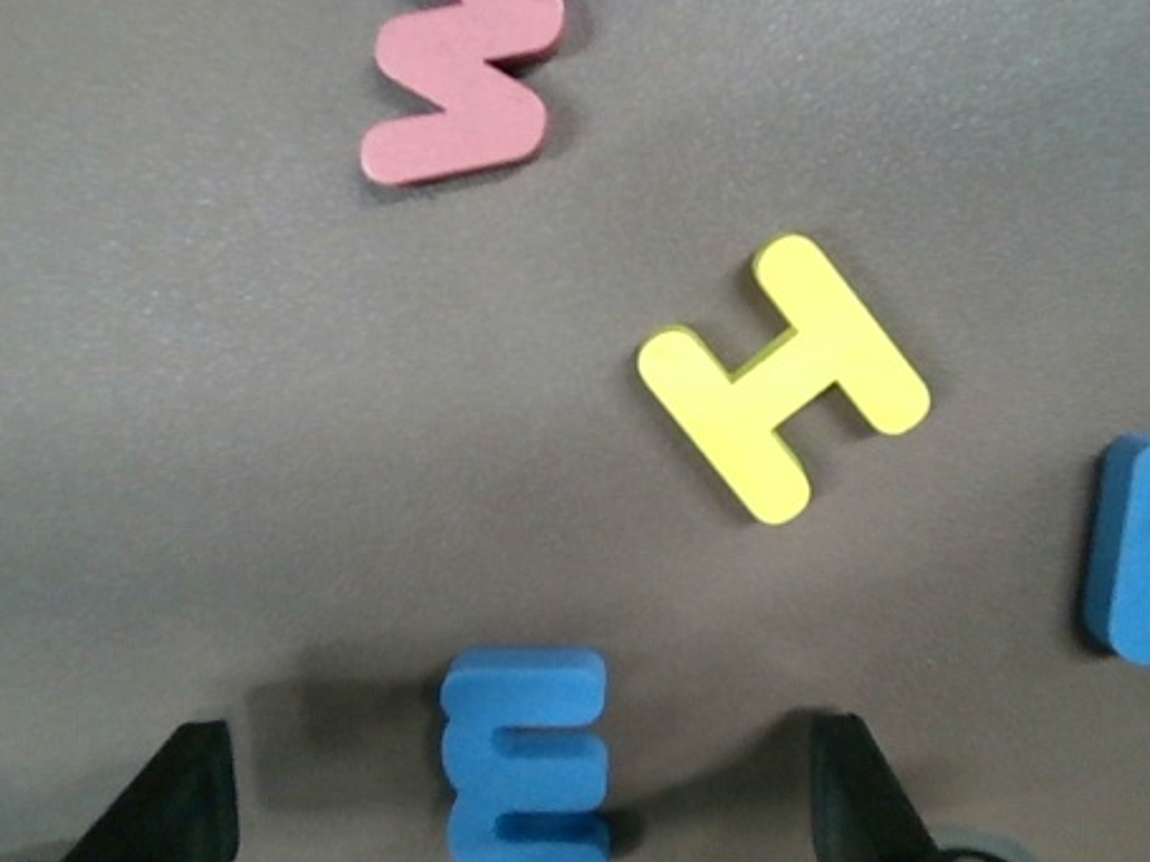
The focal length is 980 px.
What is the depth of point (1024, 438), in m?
0.139
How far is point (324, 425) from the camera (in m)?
0.144
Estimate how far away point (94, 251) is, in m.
0.142
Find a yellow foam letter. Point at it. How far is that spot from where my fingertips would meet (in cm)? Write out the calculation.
Where the fingertips would meet: at (525, 731), depth ≈ 16.4 cm
Yellow foam letter: at (832, 347), depth ≈ 13.1 cm
Forward = object depth - fingertip depth = 13.1 - 16.4 = -3.3 cm
Right of the fingertips ≈ 4.3 cm
Down from the fingertips ≈ -6.3 cm
Total distance = √(forward² + right² + down²) = √((-3.3)² + 4.3² + (-6.3)²) = 8.3 cm
